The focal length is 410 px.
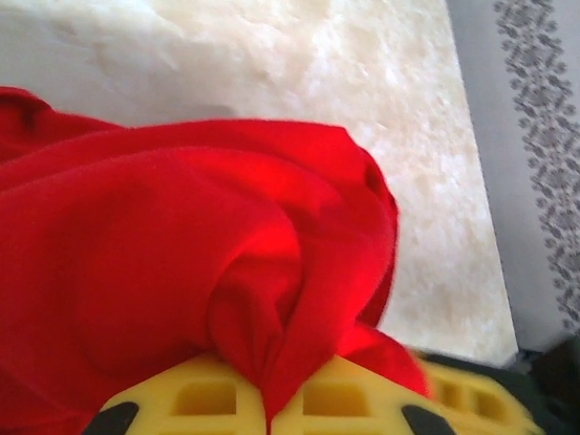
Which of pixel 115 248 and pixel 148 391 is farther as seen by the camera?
pixel 115 248

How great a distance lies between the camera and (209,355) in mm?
81

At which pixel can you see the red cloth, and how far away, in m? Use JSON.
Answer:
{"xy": [254, 312], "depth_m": 0.076}

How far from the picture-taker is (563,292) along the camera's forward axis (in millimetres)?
608

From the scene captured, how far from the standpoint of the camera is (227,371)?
75 millimetres

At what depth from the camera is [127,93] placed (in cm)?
26.1

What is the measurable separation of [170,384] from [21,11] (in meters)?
0.253

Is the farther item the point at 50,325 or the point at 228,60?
the point at 228,60

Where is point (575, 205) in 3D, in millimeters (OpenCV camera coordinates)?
(392, -16, 585)

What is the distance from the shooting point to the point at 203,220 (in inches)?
3.41

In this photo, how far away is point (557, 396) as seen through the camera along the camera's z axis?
15.2cm

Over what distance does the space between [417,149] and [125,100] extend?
34.5 cm

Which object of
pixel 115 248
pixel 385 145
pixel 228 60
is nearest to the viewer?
pixel 115 248

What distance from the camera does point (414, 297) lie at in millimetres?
445

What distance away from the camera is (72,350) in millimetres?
92

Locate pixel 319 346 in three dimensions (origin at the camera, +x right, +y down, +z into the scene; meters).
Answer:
(0.005, 0.024, 0.077)

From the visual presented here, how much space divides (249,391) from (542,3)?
70.3 cm

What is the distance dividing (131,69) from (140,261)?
0.726 ft
